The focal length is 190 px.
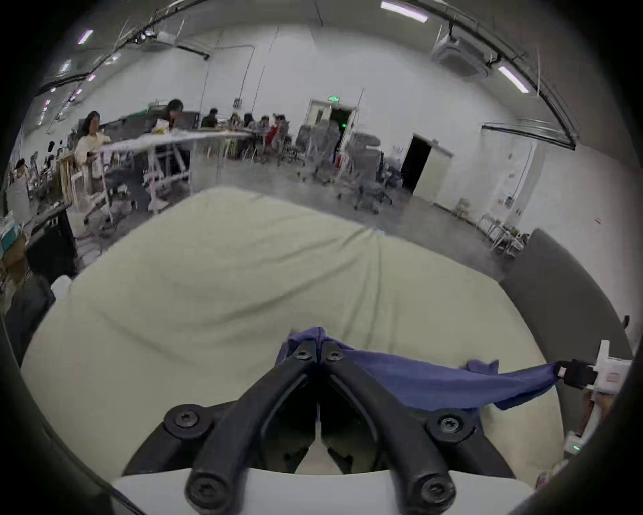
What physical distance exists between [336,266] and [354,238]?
0.216 meters

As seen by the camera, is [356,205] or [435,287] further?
[356,205]

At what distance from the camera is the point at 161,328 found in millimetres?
278

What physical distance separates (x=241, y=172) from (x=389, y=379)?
10.661 ft

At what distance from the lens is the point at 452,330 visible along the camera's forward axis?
1.608 feet

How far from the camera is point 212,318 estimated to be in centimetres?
34.1

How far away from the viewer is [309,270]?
0.537 metres

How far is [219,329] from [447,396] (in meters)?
0.524

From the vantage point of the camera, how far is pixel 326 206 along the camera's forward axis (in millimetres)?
2330

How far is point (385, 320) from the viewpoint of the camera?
1.517 feet

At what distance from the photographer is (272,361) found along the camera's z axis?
313 millimetres

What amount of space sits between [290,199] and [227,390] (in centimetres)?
220.5

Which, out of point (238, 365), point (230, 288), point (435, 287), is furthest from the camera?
point (435, 287)

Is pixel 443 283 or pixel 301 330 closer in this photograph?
pixel 301 330

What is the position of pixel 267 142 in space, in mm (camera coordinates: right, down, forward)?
(-1205, -2543, 3594)

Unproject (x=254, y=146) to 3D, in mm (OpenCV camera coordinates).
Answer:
(-1550, -2550, 3706)

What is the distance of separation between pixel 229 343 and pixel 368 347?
293 millimetres

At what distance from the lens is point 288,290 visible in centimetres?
45.8

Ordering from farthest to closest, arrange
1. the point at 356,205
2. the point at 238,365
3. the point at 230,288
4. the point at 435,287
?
the point at 356,205 → the point at 435,287 → the point at 230,288 → the point at 238,365

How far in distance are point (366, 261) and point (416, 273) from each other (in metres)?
0.227

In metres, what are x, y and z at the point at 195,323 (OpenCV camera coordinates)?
(-0.256, 0.131, 0.319)

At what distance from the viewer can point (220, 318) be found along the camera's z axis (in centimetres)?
34.8

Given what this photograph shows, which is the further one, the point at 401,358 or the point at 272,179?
the point at 272,179
